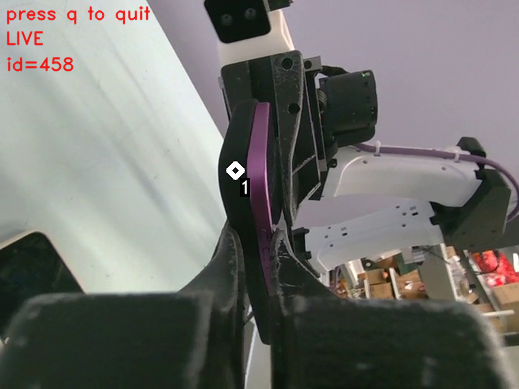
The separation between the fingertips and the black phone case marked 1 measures 0.038 m.
